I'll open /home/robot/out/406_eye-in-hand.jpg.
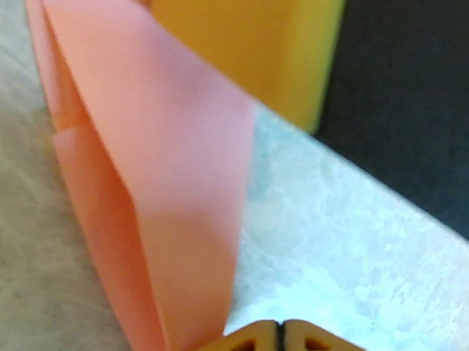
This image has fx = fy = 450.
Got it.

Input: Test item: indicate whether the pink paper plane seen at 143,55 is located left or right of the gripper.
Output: left
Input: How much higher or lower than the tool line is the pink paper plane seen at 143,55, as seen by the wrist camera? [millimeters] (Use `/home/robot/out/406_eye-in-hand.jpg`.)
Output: 58 mm up
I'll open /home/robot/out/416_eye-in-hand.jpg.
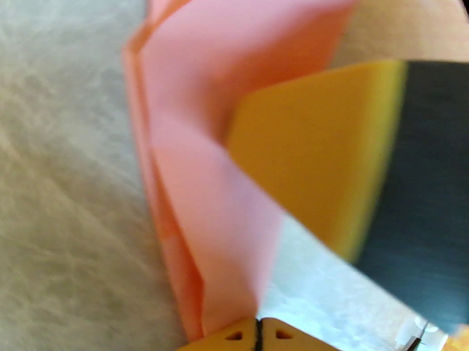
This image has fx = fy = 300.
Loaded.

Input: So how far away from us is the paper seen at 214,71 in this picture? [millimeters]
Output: around 66 mm
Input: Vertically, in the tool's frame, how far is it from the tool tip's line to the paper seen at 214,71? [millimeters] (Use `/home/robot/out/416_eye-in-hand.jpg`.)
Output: 74 mm up
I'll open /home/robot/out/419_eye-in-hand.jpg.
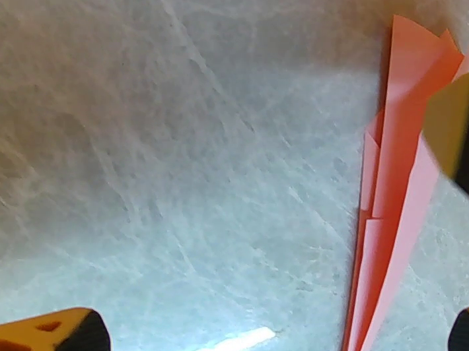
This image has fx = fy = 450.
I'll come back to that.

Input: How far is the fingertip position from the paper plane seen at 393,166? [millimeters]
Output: around 140 mm
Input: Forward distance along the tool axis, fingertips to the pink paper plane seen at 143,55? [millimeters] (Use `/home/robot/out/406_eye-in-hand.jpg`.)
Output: around 9 mm
